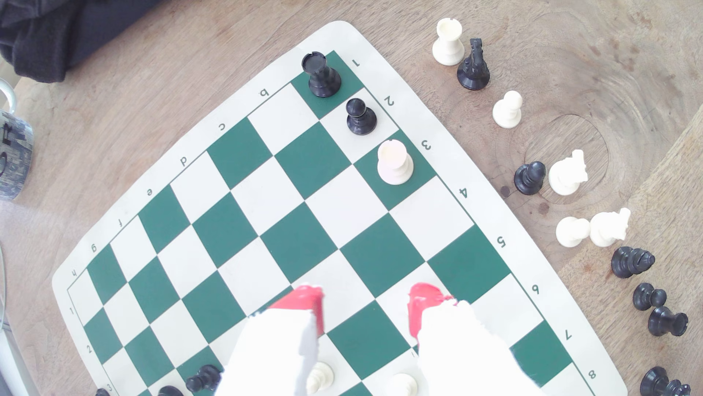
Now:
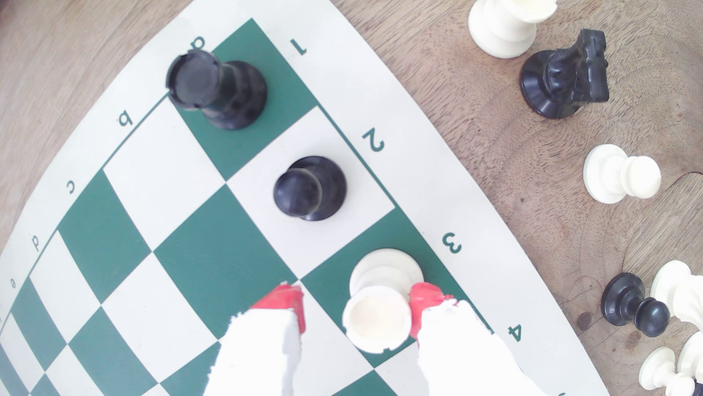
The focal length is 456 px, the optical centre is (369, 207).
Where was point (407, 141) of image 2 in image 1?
[404, 101]
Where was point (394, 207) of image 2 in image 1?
[398, 129]
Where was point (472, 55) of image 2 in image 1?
[434, 65]
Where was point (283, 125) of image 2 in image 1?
[348, 96]
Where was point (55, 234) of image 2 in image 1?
[203, 154]
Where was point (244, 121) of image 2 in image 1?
[329, 93]
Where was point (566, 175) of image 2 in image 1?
[483, 115]
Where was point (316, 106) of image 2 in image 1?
[364, 87]
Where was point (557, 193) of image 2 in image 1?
[478, 123]
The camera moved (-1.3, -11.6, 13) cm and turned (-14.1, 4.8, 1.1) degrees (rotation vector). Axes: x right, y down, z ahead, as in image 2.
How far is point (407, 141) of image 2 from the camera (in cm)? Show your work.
In image 1: (404, 101)
Lens distortion: small
Without the rotation = (404, 101) rotated by (14.1, -4.8, -1.1) degrees = (364, -27)
Parallax in y = -27 − 141 = -168 px
Pixels from centre = -27 − 207 = -234 px
Depth = (focal length × move down − pixels from centre × move ahead) ÷ parallax = (456 × (-11.6) − (-234) × 13) ÷ (-168) = (-5289.6 − (-3042)) ÷ (-168) = -2247.6 ÷ (-168) = 13.4 cm
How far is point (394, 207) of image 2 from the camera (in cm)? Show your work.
In image 1: (398, 129)
Lens distortion: small
Without the rotation = (398, 129) rotated by (14.1, -4.8, -1.1) degrees = (358, 6)
Parallax in y = 6 − 207 = -201 px
Pixels from centre = 6 − 207 = -201 px
Depth = (focal length × move down − pixels from centre × move ahead) ÷ parallax = (456 × (-11.6) − (-201) × 13) ÷ (-201) = (-5289.6 − (-2613)) ÷ (-201) = -2676.6 ÷ (-201) = 13.3 cm
